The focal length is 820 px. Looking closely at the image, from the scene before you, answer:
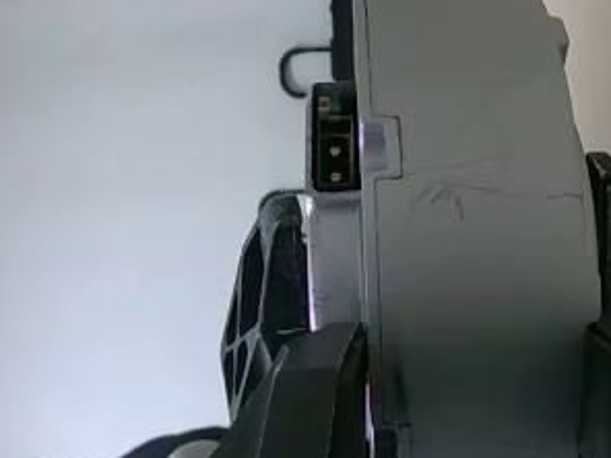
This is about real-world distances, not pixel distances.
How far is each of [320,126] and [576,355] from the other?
4.6 centimetres

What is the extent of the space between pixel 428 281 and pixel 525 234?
12 mm

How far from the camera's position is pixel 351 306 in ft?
0.328

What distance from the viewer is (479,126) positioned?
9.6 centimetres

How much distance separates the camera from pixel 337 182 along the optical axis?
105mm

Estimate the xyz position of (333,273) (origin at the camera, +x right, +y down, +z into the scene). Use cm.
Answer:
(0.4, 0.6, 10.1)

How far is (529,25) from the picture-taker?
4.19 inches

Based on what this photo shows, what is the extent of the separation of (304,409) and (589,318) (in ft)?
0.116

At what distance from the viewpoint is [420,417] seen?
9.3 cm

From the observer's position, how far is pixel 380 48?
0.338 feet

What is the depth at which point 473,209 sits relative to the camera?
0.091 metres

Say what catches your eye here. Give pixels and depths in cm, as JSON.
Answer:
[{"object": "housing", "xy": [477, 277], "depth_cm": 8.9}]

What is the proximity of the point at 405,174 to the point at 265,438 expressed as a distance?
0.120ft

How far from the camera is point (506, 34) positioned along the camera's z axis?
105 millimetres

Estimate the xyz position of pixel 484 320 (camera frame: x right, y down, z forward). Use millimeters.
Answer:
(20, 10, 89)
